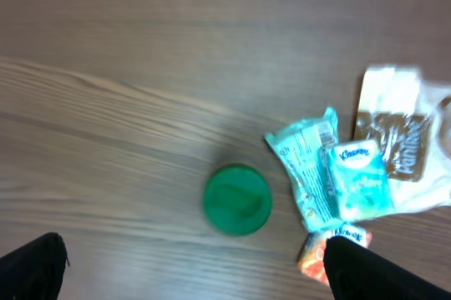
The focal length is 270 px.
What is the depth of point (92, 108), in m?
0.358
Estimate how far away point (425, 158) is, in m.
0.272
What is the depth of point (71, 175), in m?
0.372
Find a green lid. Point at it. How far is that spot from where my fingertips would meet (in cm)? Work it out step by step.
Where the fingertips would meet: pixel (196, 248), depth ≈ 9.5 cm
Green lid: pixel (237, 197), depth ≈ 25.4 cm
Ahead = object depth - fingertip depth = 25.4 - 9.5 = 15.9 cm
Right of the fingertips ≈ 3.8 cm
Down from the fingertips ≈ 1.0 cm
Straight-line distance = √(ahead² + right² + down²) = √(15.9² + 3.8² + 1.0²) = 16.4 cm
